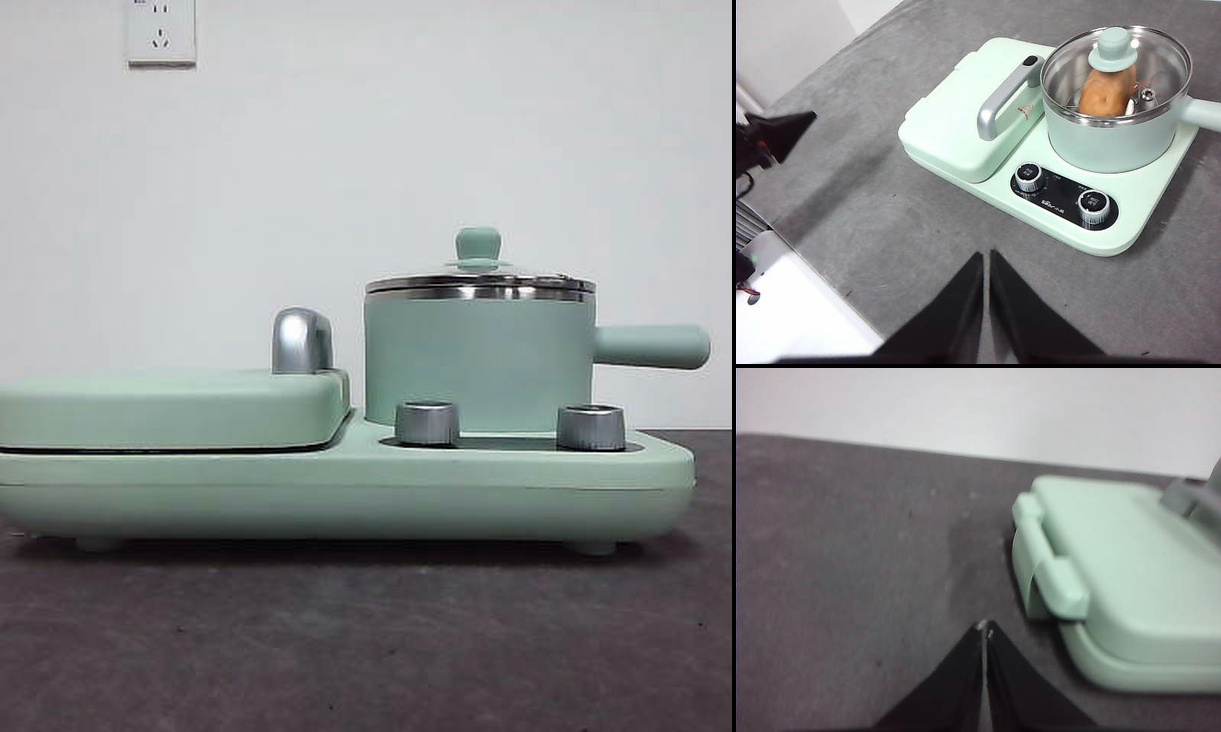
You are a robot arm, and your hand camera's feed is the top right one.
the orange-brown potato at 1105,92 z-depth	14.7 inches
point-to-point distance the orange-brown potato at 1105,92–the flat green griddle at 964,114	7.5 inches
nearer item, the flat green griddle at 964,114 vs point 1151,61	Point 1151,61
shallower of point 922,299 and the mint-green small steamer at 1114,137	The mint-green small steamer at 1114,137
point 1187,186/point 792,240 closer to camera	Point 1187,186
